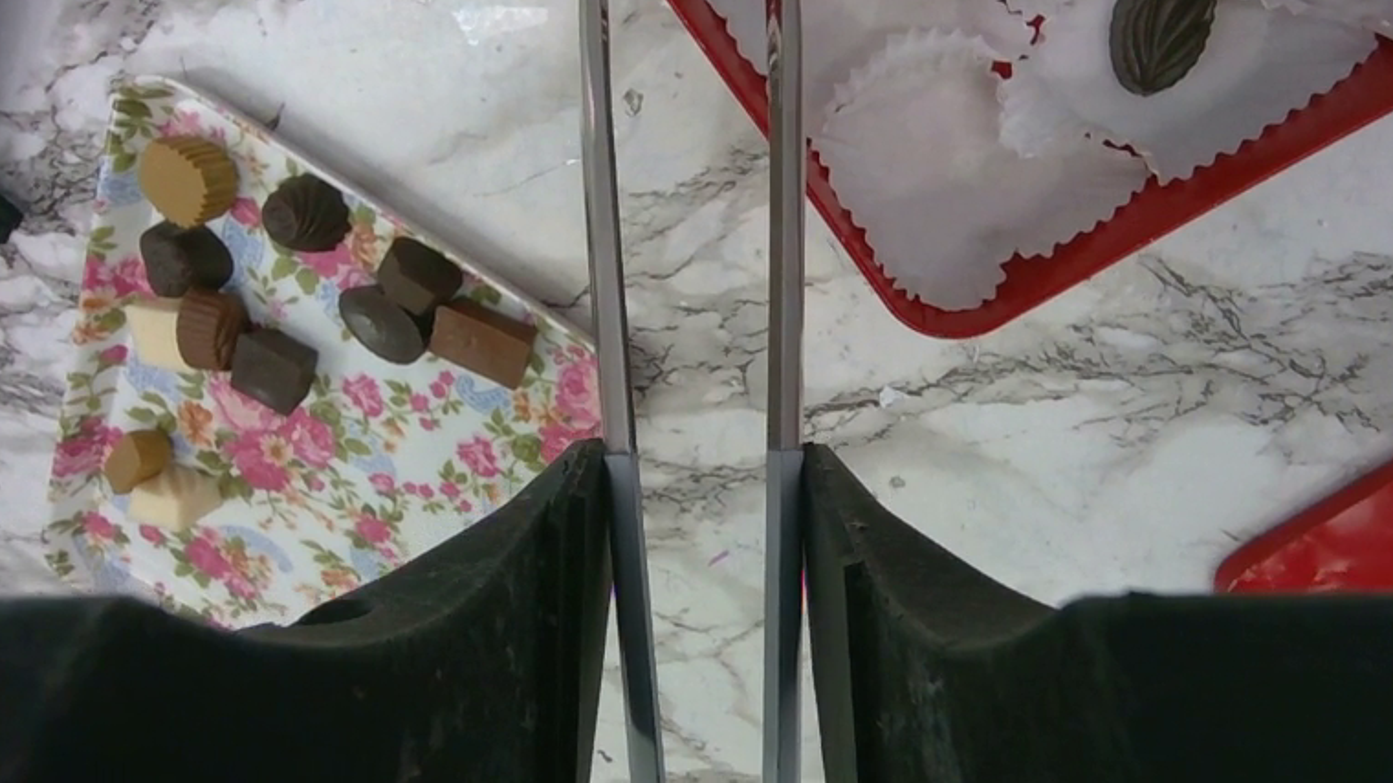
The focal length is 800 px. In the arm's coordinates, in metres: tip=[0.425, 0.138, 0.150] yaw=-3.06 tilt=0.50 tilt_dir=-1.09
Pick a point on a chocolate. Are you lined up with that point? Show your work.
Chocolate: pixel (307, 226)
Spot straight below the gripper: (803, 252)
Error right in the picture ≈ -0.174 m
Error up in the picture ≈ 0.006 m
Picture right, in the arm's axes = (cos(yaw), sin(yaw)) = (cos(-3.06), sin(-3.06)) = (-0.997, -0.082)
Picture up, in the arm's axes = (-sin(yaw), cos(yaw)) = (0.082, -0.997)
Move = error right · picture right + error up · picture up = -0.174 · (-0.997, -0.082) + 0.006 · (0.082, -0.997) = (0.174, 0.008) m
Target = tip + move = (0.425, 0.138) + (0.174, 0.008) = (0.599, 0.146) m
Distance to move = √(0.174² + 0.008²) = 0.174 m
Lined up (within 0.02 m)? 0.174 ≥ 0.02, so no
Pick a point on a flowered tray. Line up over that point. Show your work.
Flowered tray: pixel (409, 446)
Spot straight below the gripper: (803, 252)
Error right in the picture ≈ -0.164 m
Error up in the picture ≈ -0.093 m
Picture right, in the arm's axes = (cos(yaw), sin(yaw)) = (cos(-3.06), sin(-3.06)) = (-0.997, -0.082)
Picture up, in the arm's axes = (-sin(yaw), cos(yaw)) = (0.082, -0.997)
Move = error right · picture right + error up · picture up = -0.164 · (-0.997, -0.082) + (-0.093) · (0.082, -0.997) = (0.156, 0.106) m
Target = tip + move = (0.425, 0.138) + (0.156, 0.106) = (0.581, 0.244) m
Distance to move = √(0.156² + 0.106²) = 0.189 m
Lined up already (within 0.02 m)? 0.189 ≥ 0.02, so no
